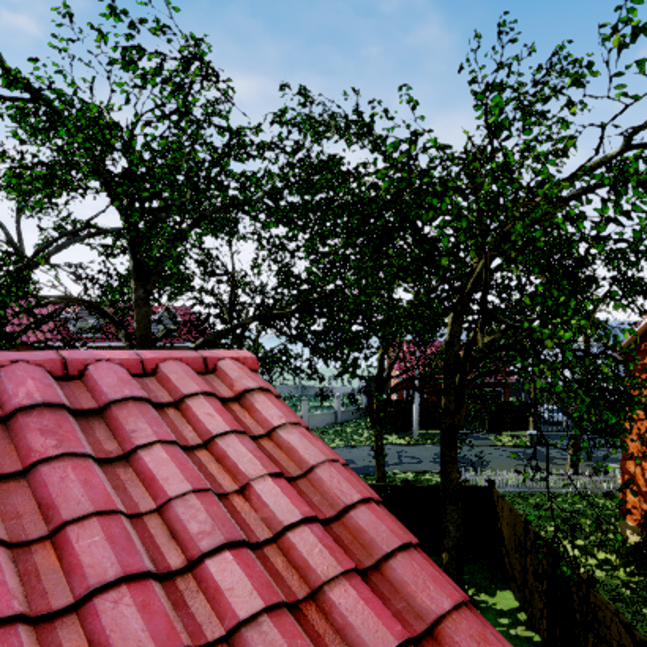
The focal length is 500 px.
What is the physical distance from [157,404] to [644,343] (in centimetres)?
1772

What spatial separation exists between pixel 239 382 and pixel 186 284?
2949 cm

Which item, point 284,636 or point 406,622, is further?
point 406,622

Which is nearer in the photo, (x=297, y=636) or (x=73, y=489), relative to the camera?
(x=297, y=636)

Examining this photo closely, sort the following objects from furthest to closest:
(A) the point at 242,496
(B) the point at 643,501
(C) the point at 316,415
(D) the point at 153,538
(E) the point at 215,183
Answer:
(C) the point at 316,415
(B) the point at 643,501
(E) the point at 215,183
(A) the point at 242,496
(D) the point at 153,538

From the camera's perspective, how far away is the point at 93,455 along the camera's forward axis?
10.5 ft

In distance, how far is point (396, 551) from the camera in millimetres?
3217

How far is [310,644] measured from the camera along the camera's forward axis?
2434mm

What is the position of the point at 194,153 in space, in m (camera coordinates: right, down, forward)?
(-2.64, -3.50, 11.04)

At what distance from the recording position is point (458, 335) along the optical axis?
1282cm

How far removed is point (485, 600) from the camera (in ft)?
43.9

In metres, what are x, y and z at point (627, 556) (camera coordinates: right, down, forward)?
(9.44, 7.25, 14.58)

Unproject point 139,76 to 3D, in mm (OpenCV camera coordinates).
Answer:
(-3116, -4204, 9235)

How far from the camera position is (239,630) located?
2411 millimetres

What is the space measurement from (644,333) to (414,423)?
20335 millimetres

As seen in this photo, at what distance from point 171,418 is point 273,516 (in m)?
1.20

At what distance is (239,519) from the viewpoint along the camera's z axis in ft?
10.1

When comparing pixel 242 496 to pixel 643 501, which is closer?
pixel 242 496

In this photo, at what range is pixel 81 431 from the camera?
336 cm

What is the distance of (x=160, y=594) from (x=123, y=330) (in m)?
12.9

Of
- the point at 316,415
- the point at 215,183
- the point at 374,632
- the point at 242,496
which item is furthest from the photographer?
the point at 316,415

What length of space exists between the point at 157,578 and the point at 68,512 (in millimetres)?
568

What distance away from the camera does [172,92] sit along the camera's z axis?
9.40m
